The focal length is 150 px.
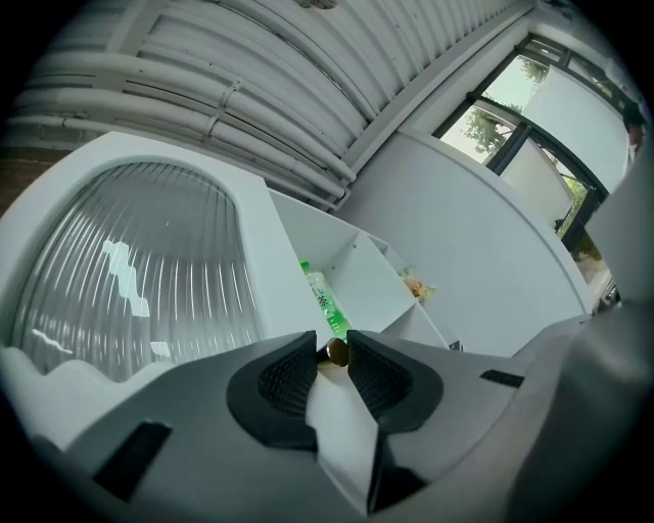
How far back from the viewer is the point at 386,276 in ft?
1.601

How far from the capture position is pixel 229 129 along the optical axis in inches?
20.94

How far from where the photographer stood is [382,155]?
1172 mm

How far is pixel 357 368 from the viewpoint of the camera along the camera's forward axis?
8.7 cm

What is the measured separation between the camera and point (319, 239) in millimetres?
495

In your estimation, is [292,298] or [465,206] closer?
[292,298]

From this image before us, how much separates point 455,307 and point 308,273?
0.930 m

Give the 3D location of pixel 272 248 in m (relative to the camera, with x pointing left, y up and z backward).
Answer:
(0.056, 0.008, -0.155)

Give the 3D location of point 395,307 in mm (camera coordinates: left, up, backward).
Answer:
(-216, -160, -449)

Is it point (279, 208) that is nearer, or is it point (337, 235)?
point (279, 208)

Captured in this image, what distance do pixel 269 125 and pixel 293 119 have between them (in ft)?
1.539

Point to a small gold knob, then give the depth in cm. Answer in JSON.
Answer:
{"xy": [336, 352], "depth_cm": 9.5}

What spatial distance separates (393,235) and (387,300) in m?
0.712

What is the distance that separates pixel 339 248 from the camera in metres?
0.591

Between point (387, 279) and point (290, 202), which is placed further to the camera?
point (387, 279)

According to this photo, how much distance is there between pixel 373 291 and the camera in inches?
20.04

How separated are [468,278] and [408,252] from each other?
408mm

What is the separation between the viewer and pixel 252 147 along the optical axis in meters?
0.643
